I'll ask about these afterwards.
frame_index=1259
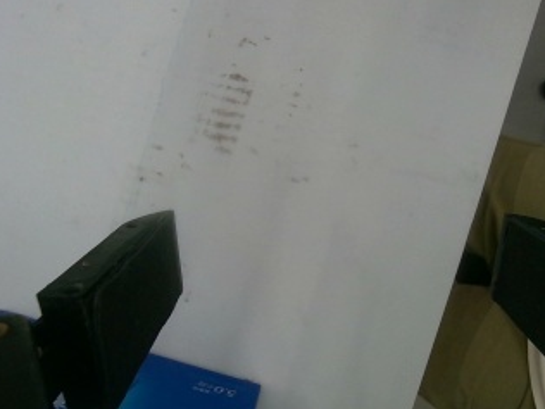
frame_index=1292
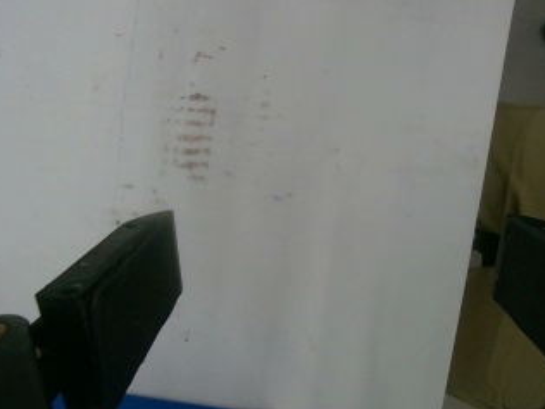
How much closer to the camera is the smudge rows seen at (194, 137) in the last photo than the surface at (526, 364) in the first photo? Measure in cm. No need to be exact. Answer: 8 centimetres
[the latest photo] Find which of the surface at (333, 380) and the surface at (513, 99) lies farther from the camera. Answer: The surface at (513, 99)
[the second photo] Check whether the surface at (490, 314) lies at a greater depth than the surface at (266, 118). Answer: Yes
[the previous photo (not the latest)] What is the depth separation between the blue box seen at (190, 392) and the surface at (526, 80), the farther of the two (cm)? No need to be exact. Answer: ~62 centimetres
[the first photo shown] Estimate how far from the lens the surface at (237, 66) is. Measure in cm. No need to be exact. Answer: ~34 centimetres
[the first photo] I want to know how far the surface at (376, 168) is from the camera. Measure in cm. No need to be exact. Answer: ~33 centimetres
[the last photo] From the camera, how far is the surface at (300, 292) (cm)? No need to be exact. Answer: ~31 centimetres
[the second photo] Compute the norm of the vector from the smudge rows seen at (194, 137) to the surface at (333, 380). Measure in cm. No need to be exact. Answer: ~23 centimetres
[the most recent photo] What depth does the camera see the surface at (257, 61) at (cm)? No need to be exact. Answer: ~30 centimetres
